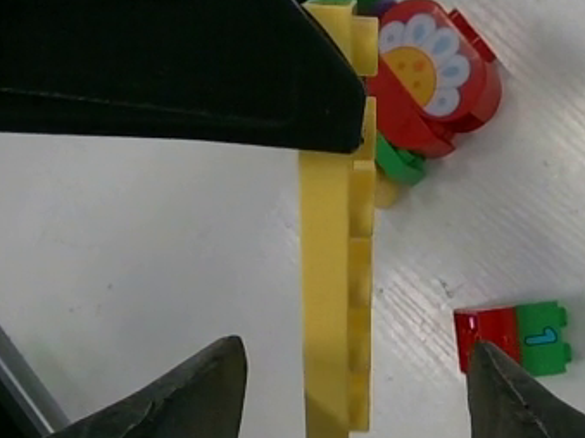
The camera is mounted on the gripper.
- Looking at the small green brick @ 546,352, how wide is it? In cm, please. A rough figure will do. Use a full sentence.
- A gripper closing on the small green brick @ 546,352 needs an opening of about 2 cm.
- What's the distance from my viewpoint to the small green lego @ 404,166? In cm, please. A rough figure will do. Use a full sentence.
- The small green lego @ 404,166 sits 31 cm from the camera.
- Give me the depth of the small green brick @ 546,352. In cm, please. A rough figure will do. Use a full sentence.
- The range from the camera to the small green brick @ 546,352 is 29 cm.
